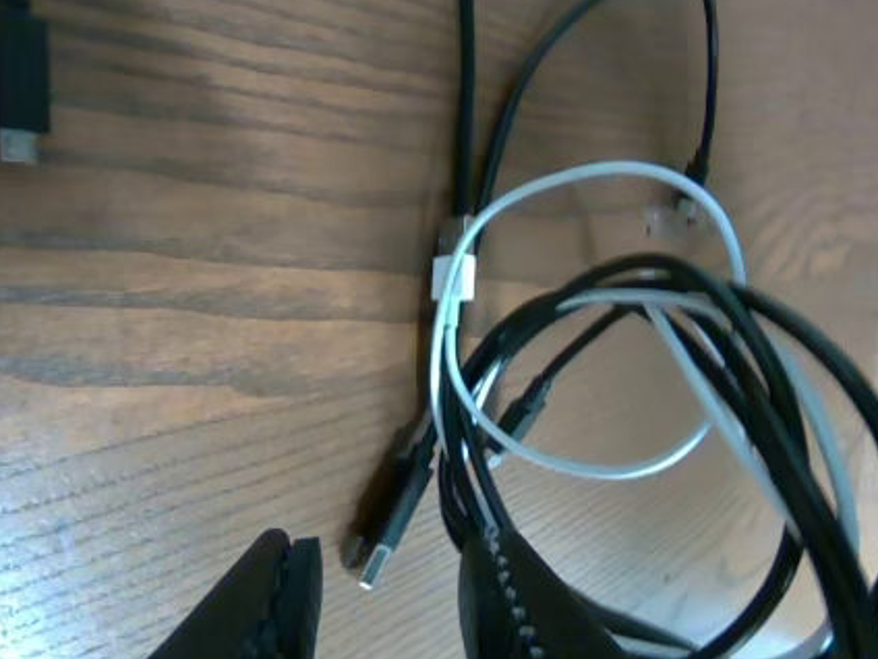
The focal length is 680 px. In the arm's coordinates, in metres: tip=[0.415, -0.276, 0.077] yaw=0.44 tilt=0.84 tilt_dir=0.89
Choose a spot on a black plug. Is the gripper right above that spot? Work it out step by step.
Black plug: pixel (13, 30)
Spot straight below the gripper: (129, 442)
Gap right in the picture ≈ -0.021 m
Gap up in the picture ≈ 0.085 m
Picture right, in the arm's axes = (cos(yaw), sin(yaw)) = (cos(0.44), sin(0.44)) = (0.905, 0.426)
Picture up, in the arm's axes = (-sin(yaw), cos(yaw)) = (-0.426, 0.905)
Move = gap right · picture right + gap up · picture up = -0.021 · (0.905, 0.426) + 0.085 · (-0.426, 0.905) = (-0.055, 0.068) m
New position = tip + move = (0.415, -0.276) + (-0.055, 0.068) = (0.360, -0.208) m
Distance to move = √((-0.055)² + 0.068²) = 0.087 m
Lined up (within 0.02 m)? 0.087 ≥ 0.02, so no
